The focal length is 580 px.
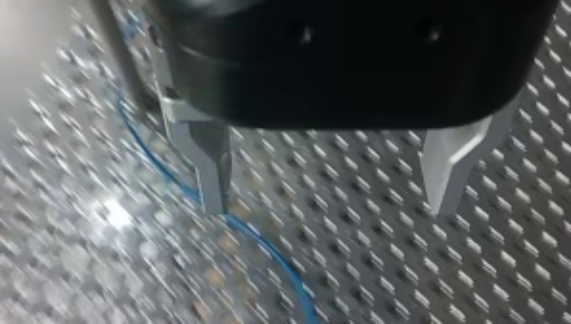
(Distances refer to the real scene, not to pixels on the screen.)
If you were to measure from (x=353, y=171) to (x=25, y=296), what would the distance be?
0.20 m

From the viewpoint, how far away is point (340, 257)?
330mm

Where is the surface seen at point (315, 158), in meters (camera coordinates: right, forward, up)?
(0.018, 0.350, 0.002)

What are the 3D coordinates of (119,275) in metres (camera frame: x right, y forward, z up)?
(-0.092, 0.322, -0.063)

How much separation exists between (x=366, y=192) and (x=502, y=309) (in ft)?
0.33

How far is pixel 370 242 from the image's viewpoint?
334 mm

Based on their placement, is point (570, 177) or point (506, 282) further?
point (570, 177)

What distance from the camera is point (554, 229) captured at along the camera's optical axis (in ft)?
1.12

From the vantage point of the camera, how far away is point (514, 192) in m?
0.35

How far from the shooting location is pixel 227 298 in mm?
320

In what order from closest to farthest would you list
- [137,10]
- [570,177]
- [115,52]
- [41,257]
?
1. [115,52]
2. [41,257]
3. [570,177]
4. [137,10]

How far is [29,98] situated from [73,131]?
36 mm

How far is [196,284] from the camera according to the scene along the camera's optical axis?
0.32 metres

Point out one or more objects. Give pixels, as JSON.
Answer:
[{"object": "blue cable", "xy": [299, 288]}]

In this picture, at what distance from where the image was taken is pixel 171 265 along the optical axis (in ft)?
1.07

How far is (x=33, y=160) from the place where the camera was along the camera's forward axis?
1.127 feet

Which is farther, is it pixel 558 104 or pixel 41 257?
pixel 558 104

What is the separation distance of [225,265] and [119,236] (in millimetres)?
62
